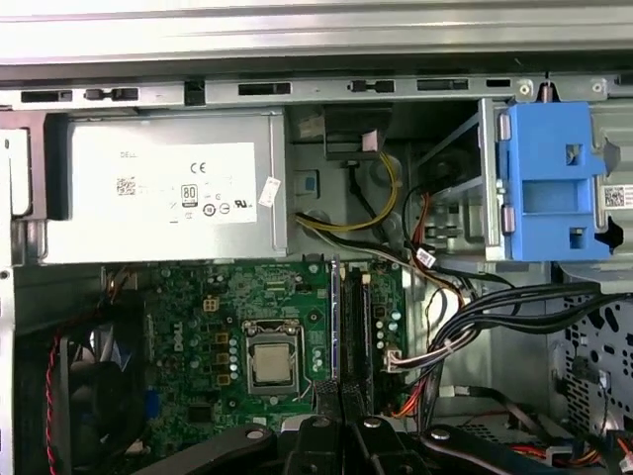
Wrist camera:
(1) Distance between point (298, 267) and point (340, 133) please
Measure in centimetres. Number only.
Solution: 16.3
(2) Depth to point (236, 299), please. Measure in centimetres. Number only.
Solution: 34.9
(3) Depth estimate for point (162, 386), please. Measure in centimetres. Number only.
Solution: 34.7
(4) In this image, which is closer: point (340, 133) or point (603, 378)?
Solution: point (340, 133)
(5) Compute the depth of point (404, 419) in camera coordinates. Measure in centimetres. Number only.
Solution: 30.5
